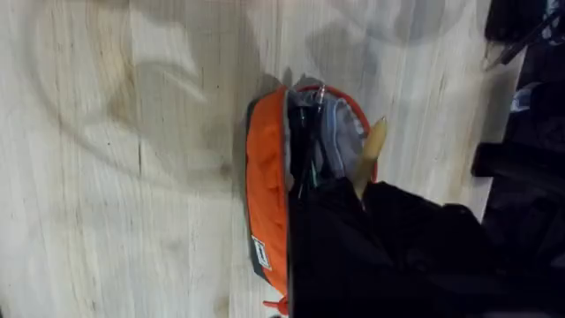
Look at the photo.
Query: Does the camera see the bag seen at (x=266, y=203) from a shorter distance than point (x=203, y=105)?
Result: yes
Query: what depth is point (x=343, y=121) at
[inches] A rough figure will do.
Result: 11 in
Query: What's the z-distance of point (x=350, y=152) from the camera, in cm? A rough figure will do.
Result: 30 cm
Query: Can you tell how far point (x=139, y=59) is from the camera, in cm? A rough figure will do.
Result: 29 cm
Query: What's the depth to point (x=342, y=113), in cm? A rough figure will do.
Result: 29 cm
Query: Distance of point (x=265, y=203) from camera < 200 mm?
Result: no
